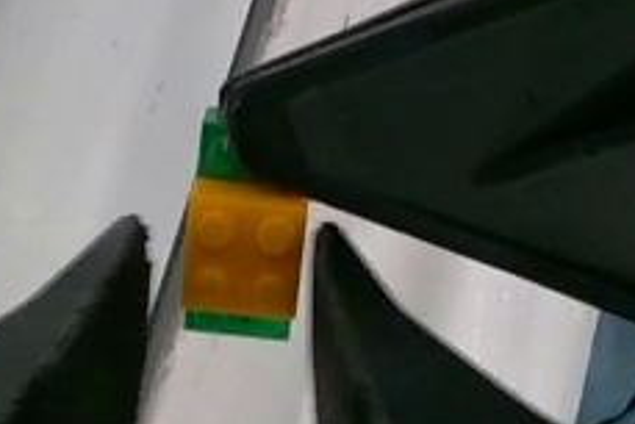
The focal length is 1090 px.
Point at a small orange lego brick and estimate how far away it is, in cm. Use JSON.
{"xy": [245, 228], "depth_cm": 14.5}
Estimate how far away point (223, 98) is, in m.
0.15
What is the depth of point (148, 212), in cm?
34.3
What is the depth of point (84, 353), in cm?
9.9
